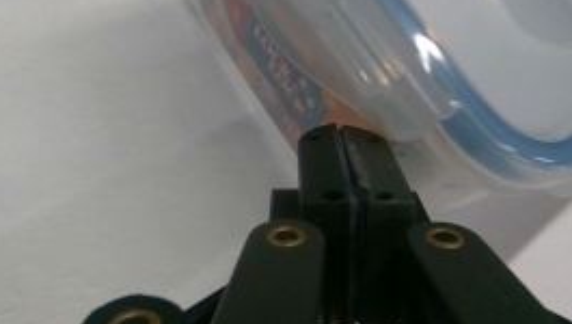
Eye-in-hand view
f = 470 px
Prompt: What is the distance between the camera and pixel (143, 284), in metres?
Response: ~0.115 metres

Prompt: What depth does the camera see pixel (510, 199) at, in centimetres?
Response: ~16.5 centimetres

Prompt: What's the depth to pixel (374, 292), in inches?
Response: ~3.2 inches

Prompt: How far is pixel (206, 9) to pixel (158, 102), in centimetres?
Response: ~3.5 centimetres

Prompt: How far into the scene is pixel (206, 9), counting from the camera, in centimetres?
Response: ~15.2 centimetres

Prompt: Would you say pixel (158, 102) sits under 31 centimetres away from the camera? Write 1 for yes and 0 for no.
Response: 1

